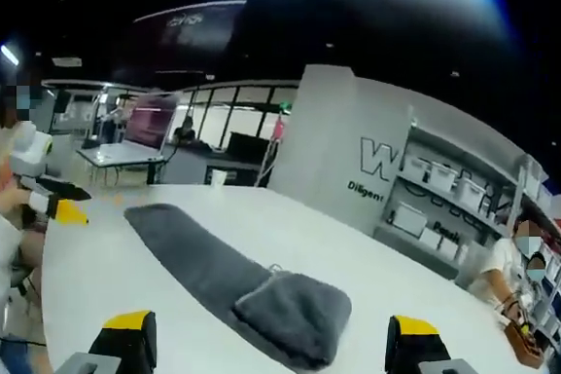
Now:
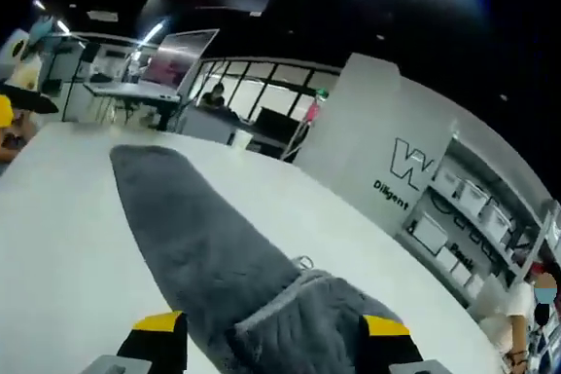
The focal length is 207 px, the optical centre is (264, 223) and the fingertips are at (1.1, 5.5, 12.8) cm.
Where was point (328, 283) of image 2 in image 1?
[289, 277]
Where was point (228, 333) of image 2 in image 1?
[232, 308]
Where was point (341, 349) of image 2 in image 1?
[298, 310]
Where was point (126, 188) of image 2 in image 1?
[151, 241]
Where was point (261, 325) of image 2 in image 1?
[247, 300]
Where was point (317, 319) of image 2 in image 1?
[281, 296]
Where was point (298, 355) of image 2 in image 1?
[271, 314]
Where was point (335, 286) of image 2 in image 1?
[295, 279]
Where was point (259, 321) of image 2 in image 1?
[246, 298]
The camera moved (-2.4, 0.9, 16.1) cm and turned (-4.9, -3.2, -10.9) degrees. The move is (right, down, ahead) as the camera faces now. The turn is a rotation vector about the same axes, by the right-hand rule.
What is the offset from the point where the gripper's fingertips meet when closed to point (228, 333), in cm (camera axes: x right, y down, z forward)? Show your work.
In image 1: (232, 308)
Lens distortion: noticeable, but triangulation still works here
Corrected for the turn = (232, 308) rotated by (4.9, 3.2, 10.9) degrees = (231, 281)
Shift in y = 281 - 333 = -52 px
Pixels from centre = 281 - 223 = 58 px
Depth = (focal length * move down - pixels from centre * move ahead) / shift = (207 * 0.9 - 58 * 16.1) / (-52) = (186.3 - 933.8) / (-52) = -747.5 / (-52) = 14.4 cm
Right of the camera: about -2.8 cm
Down from the camera: about 8.7 cm
Offset = (right, down, depth) - fingertips = (-2.8, 8.7, 14.4) - (1.1, 5.5, 12.8) = (-3.9, 3.2, 1.6) cm
Is that point where the fingertips would close? no
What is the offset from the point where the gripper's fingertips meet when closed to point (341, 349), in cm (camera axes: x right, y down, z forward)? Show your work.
In image 1: (298, 310)
Lens distortion: too large to triangulate
Depth by eye: about 15.4 cm
Right of the camera: about 7.1 cm
Down from the camera: about 11.5 cm
Offset = (right, down, depth) - fingertips = (7.1, 11.5, 15.4) - (1.1, 5.5, 12.8) = (6.0, 6.0, 2.6) cm
Is that point where the fingertips would close? no
